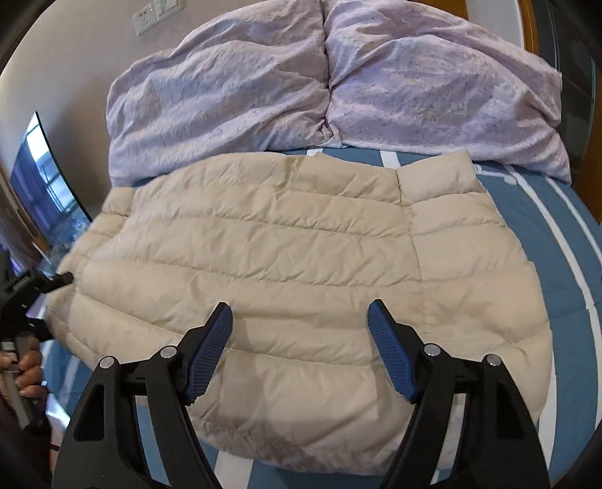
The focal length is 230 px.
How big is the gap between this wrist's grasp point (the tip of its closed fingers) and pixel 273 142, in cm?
35.7

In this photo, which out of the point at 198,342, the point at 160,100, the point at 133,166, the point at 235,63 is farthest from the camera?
the point at 133,166

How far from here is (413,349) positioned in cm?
7.9

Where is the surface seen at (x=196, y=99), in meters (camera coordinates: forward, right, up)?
(0.376, -0.213, 0.299)

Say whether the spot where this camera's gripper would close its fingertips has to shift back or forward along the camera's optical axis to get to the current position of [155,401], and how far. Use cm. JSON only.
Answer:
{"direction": "back", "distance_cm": 7.9}

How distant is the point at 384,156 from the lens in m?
0.347

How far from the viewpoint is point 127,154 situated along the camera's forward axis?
0.440 metres

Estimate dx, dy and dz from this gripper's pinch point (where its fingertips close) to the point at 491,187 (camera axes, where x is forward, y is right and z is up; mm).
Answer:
(125, 286, 123)

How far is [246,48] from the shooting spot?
0.314 meters

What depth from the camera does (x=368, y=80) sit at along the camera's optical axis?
316 millimetres

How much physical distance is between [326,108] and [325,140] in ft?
0.221

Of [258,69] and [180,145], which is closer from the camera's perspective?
[258,69]

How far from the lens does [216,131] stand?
1.330ft

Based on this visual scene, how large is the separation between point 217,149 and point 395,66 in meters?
0.361

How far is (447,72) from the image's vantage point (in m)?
0.240

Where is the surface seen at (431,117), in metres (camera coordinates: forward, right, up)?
(0.303, 0.219, 0.213)

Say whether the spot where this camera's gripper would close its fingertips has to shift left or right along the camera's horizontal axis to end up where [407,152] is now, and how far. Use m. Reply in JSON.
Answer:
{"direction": "right", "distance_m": 0.185}

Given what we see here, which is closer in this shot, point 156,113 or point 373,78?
point 373,78

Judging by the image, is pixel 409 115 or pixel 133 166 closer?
pixel 409 115

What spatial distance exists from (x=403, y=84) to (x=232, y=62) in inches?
12.23

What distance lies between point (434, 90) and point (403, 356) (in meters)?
0.393

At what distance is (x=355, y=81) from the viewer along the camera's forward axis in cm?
33.2

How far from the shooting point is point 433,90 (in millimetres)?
269

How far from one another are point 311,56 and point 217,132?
0.776ft

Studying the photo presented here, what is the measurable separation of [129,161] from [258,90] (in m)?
0.374

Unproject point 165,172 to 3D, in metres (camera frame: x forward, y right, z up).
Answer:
(0.452, -0.311, 0.167)

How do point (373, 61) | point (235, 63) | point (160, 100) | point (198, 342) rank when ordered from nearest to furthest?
point (198, 342) < point (373, 61) < point (235, 63) < point (160, 100)
